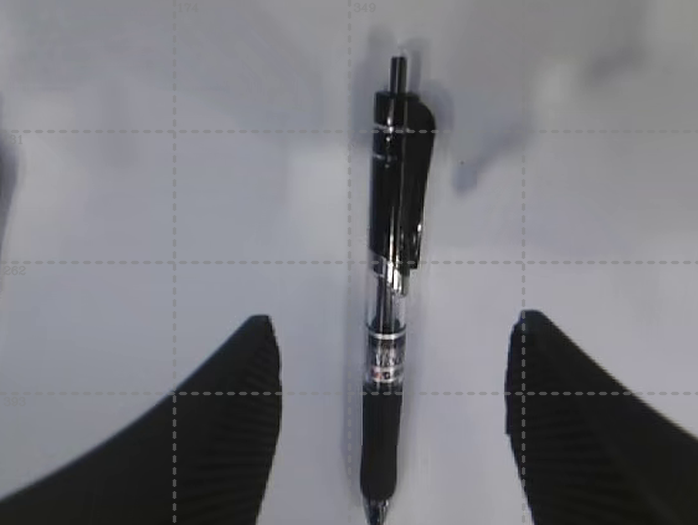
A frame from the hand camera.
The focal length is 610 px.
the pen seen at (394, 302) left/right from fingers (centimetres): right by 0.2
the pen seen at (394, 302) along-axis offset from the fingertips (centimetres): 4.2
